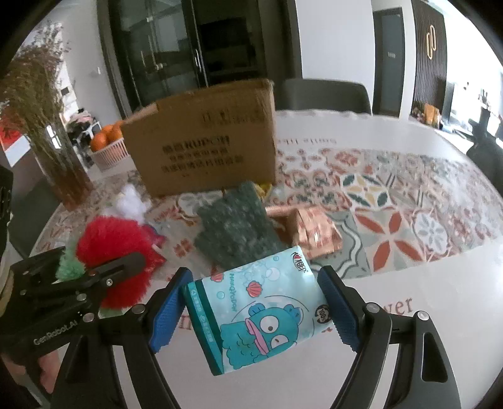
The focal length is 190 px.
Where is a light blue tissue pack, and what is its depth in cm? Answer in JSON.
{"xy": [261, 314], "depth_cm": 8.5}
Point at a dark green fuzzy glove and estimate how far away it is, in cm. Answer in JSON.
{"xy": [235, 232], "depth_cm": 21.3}
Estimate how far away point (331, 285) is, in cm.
9.0
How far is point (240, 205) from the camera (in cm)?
23.6
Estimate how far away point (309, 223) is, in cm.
20.6
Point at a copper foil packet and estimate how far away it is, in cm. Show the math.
Position in the image: (314, 232)
Opposite edges: (282, 240), (326, 215)
Apparent span = sqrt((326 - 282)**2 + (240 - 215)**2) = 51 px
True span ~ 5.9 cm
Depth = focal length * true span / apparent span = 190 * 5.9 / 51 = 22.0 cm
